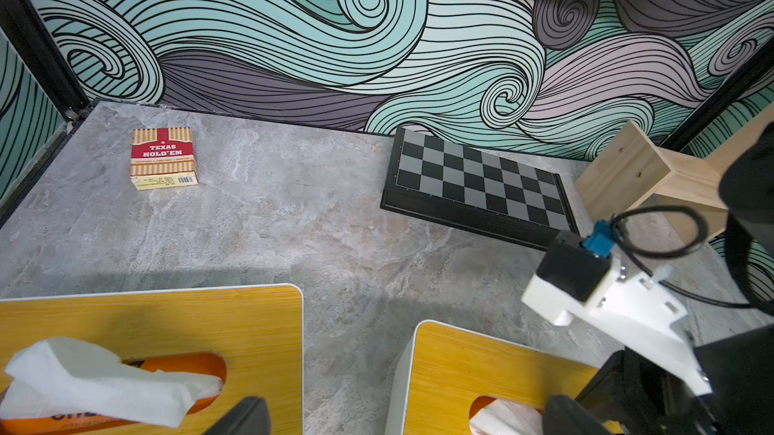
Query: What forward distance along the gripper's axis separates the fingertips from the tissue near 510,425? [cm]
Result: 8.4cm
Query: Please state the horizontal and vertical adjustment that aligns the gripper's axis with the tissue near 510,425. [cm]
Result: 8.5cm right, 13.7cm down
